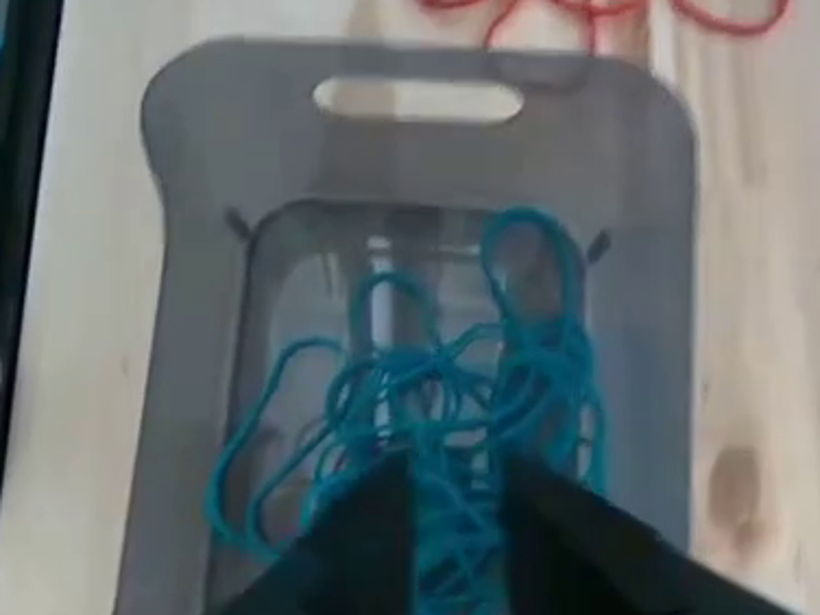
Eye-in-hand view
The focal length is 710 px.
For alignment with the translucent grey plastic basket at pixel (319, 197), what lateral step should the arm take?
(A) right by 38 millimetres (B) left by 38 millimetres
B
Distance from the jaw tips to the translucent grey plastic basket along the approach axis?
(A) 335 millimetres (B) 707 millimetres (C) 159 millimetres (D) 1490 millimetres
C
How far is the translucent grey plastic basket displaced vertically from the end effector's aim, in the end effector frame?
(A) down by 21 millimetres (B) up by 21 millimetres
B
